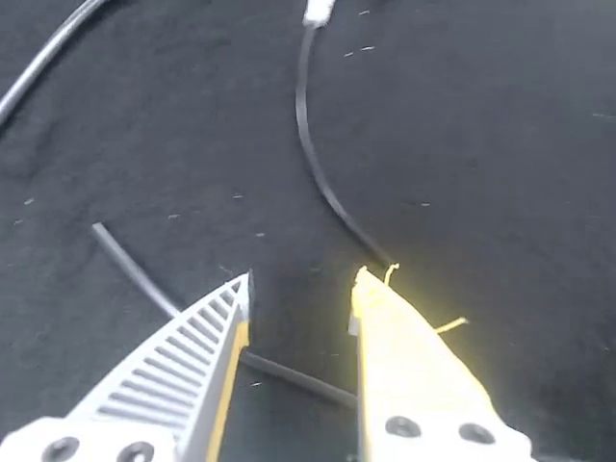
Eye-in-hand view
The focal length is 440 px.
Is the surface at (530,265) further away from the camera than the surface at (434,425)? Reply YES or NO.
YES

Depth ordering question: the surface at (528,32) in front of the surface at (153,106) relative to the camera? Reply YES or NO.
NO

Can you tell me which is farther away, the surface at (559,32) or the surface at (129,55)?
the surface at (559,32)

